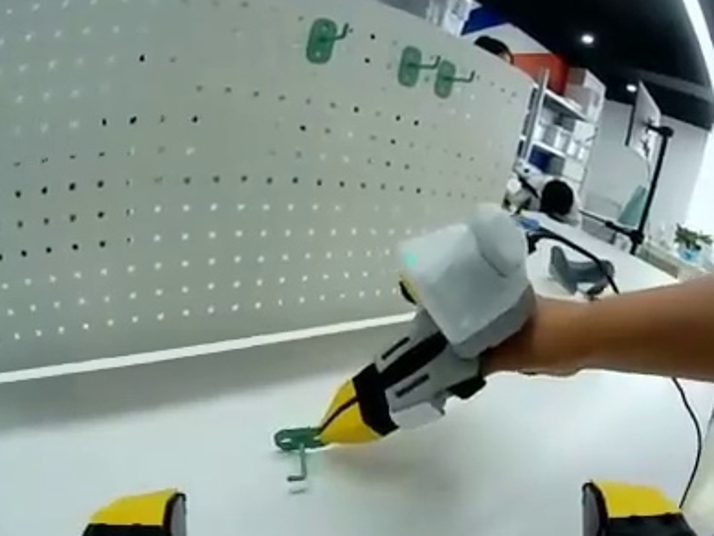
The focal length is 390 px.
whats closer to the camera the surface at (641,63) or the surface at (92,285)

the surface at (92,285)

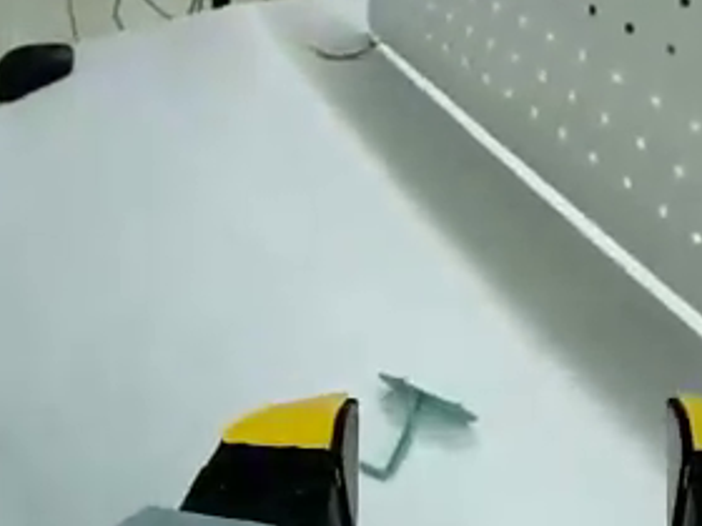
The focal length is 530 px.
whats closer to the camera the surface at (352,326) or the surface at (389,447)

the surface at (389,447)

